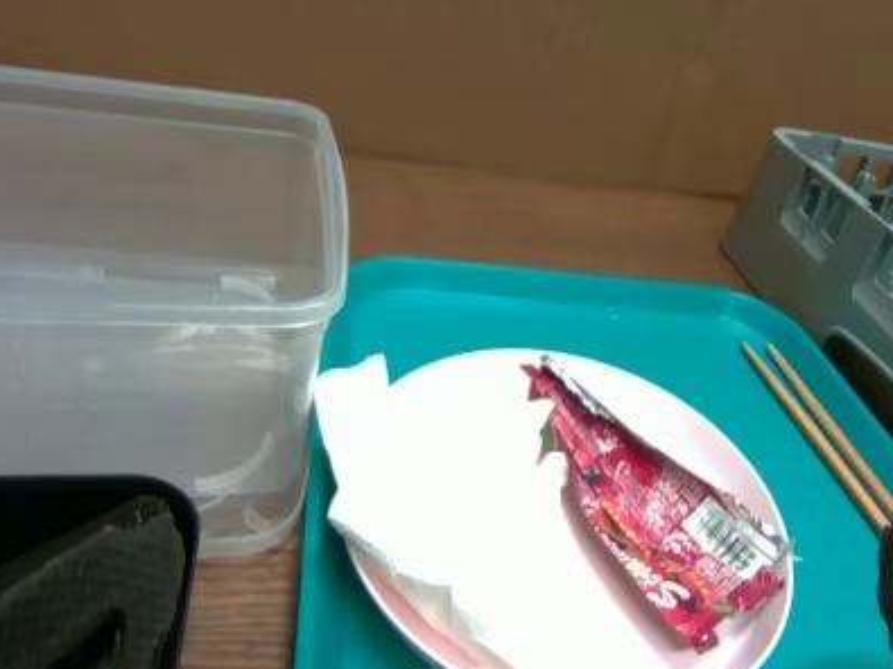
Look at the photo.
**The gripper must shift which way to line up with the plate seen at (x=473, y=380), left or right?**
left

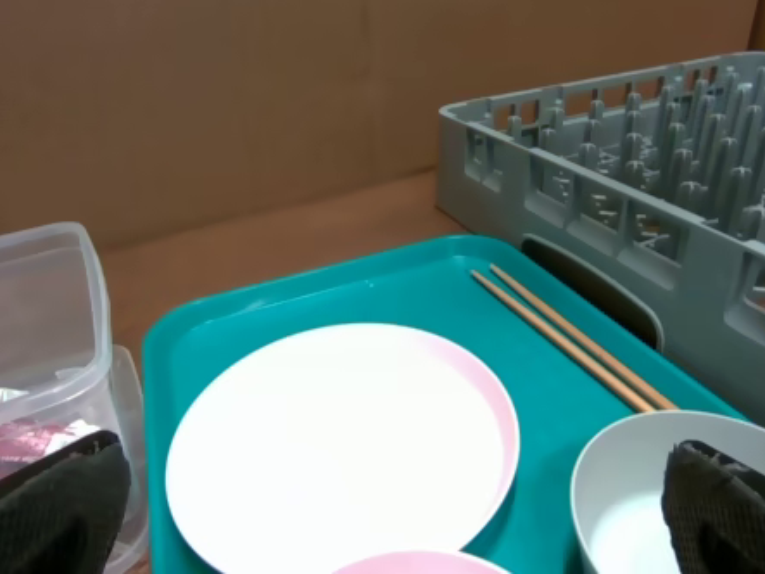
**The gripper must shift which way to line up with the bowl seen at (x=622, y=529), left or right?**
right

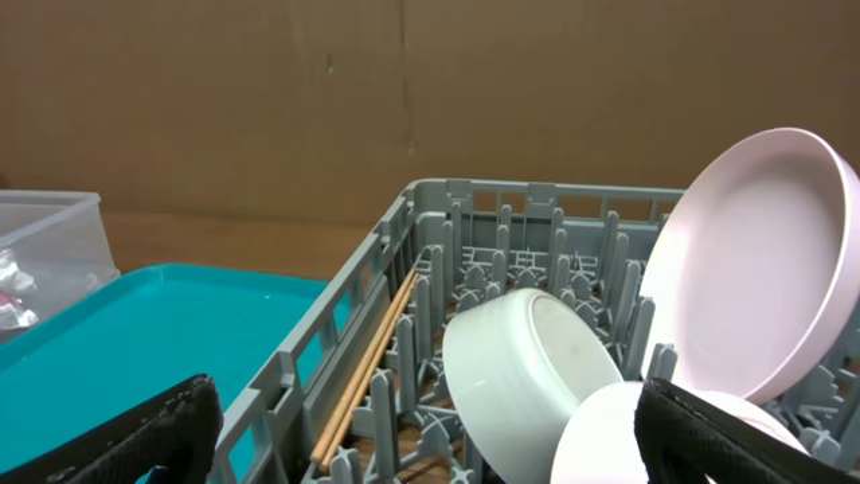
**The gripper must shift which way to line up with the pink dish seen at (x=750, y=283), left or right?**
right

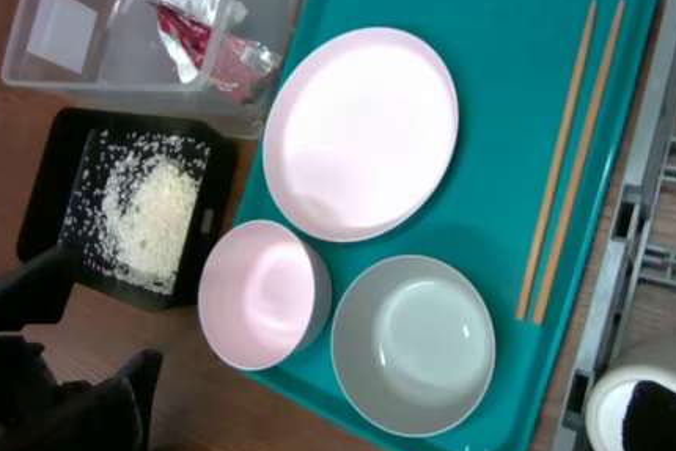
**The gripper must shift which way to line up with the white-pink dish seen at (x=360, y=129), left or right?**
left

